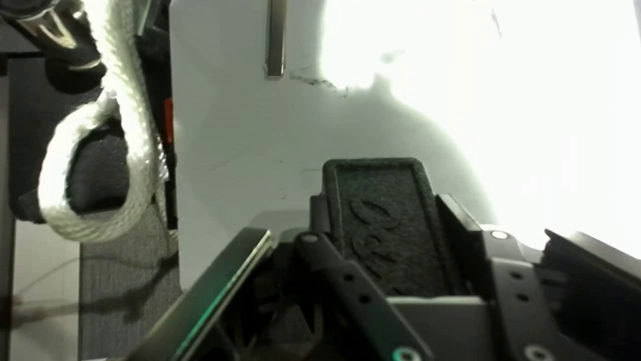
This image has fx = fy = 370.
Operator: Give me the range from the camera to the spot at pixel column 598, row 230.
Robot: Approximately 0.215 m
Operator: How far does the camera sit from the spot at pixel column 503, row 315?
Robot: Approximately 0.081 m
Operator: What's farther from the viewpoint: the dark felt-like block seen at column 385, row 220 or the metal strip seen at column 277, row 40?
Robot: The metal strip
Operator: What's the camera's distance to the white board seen at column 226, row 130?
Robot: Approximately 0.237 m
Operator: The spot at pixel column 39, row 149: how much farther than the spot at pixel column 240, row 228?
Robot: Approximately 0.061 m
Operator: What is the distance between the camera and the spot at pixel column 286, row 220?
Robot: Approximately 0.226 m
